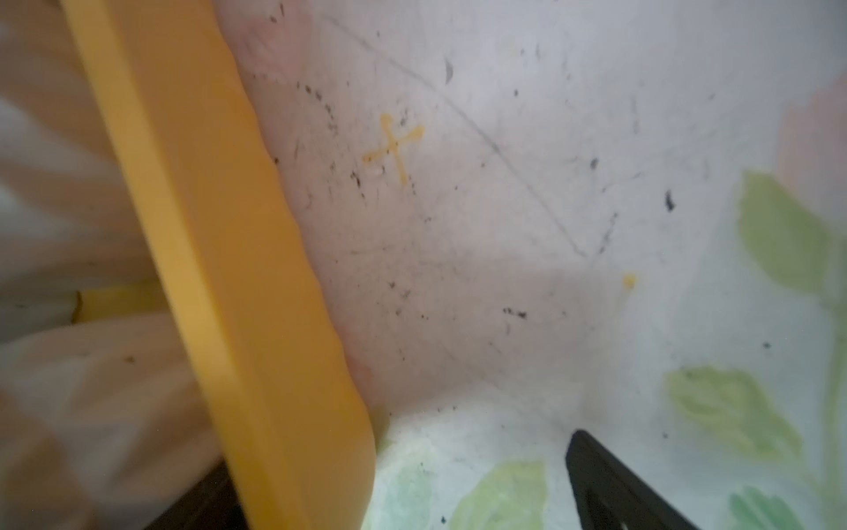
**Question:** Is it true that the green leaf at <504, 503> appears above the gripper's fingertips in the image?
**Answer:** no

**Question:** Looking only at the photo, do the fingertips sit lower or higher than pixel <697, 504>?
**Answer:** higher

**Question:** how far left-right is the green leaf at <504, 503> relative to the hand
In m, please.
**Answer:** right 0.034 m

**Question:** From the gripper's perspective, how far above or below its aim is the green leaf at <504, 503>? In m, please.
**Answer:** down 0.039 m

